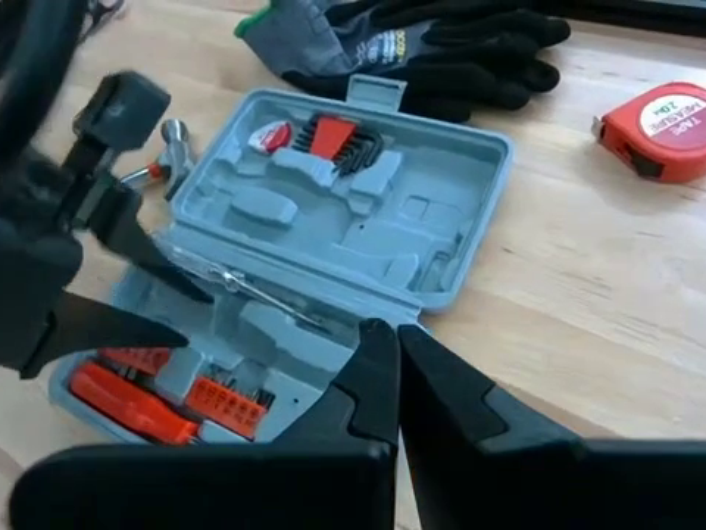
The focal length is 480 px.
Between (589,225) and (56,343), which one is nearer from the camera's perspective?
(56,343)

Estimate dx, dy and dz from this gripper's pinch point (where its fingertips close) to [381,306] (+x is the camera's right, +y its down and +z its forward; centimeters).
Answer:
(0.4, 0.5, 16.0)

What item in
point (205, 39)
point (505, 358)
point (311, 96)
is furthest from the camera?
point (205, 39)

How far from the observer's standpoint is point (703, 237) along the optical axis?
25.9cm

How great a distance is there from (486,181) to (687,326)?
0.441 ft

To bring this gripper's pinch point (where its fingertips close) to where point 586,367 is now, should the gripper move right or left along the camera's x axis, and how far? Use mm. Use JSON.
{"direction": "right", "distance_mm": 109}

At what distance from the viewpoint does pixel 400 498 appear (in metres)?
0.235

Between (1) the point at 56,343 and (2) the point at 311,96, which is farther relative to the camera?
(2) the point at 311,96

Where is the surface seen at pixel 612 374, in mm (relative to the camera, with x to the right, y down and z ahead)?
(132, 56, 239)

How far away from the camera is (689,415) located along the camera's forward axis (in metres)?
0.223

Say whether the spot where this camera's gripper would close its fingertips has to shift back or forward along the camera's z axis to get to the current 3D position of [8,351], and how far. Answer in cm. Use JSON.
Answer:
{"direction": "forward", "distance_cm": 6.6}

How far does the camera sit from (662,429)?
22.3 centimetres

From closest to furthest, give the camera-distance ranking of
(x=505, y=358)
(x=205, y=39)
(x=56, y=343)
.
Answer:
(x=56, y=343), (x=505, y=358), (x=205, y=39)

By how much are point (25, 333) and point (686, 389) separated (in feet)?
0.951

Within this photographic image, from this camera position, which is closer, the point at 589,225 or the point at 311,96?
the point at 589,225

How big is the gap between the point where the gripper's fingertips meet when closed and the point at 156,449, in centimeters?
7.9

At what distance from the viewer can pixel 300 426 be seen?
62 mm

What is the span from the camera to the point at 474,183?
0.983ft

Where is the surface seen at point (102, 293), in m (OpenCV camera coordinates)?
(-0.178, 0.020, 0.338)

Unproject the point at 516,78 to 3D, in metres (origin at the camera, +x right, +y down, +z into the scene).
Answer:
(0.111, -0.126, 0.319)

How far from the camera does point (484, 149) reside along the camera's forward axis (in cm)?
29.8

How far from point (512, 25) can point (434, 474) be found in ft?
1.085

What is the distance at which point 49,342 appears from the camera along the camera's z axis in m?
0.203

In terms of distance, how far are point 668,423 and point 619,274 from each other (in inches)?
3.14

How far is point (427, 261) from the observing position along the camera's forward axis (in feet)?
0.925

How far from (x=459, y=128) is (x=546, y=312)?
0.417 ft

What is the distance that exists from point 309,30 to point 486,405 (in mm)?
358
